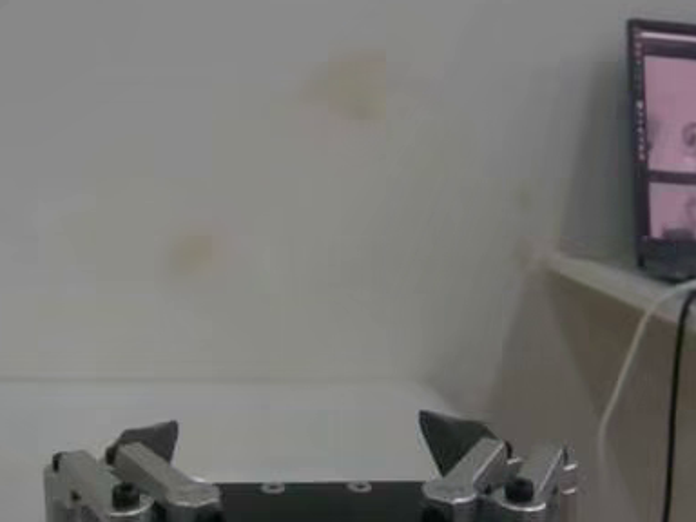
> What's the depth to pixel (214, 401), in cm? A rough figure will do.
I'd estimate 59 cm.
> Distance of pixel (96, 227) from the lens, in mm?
Depth: 577 mm.
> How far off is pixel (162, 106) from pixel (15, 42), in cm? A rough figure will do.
That's roughly 14 cm.
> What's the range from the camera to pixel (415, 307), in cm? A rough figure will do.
Maybe 68 cm.
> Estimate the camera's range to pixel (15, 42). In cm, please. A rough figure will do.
It's 52 cm away.
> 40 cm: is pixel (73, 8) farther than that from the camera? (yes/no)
yes
